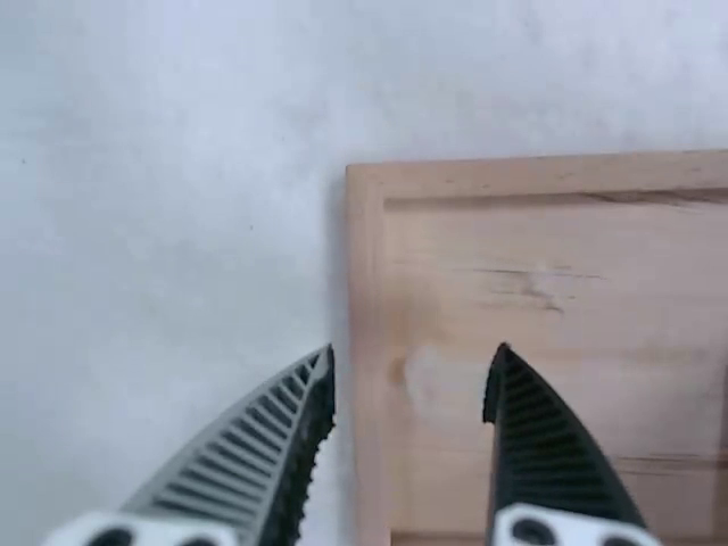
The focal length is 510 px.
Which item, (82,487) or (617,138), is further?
(82,487)

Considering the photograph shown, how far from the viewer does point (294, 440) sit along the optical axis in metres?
0.096

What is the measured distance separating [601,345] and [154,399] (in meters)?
0.130

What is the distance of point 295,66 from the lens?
14.0 centimetres

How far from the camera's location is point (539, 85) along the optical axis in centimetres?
13.7

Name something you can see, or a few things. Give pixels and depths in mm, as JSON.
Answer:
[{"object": "wooden tray", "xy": [366, 342], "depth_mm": 147}, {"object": "white table", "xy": [149, 205], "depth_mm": 148}]

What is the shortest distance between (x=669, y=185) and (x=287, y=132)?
10.3cm

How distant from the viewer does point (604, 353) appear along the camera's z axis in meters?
0.143

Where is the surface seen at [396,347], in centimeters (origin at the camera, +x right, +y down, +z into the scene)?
(0.9, 2.1, 14.7)

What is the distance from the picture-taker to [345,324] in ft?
0.485

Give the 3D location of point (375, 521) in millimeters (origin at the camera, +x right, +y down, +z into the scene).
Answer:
(4, 74, 154)

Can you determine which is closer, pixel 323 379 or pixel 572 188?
pixel 323 379

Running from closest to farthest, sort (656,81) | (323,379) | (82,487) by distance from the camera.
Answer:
(323,379) → (656,81) → (82,487)

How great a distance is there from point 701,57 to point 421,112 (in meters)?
0.073

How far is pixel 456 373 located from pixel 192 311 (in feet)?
0.258

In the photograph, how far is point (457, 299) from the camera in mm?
144

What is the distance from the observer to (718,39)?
132mm

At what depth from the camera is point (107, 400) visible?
156mm
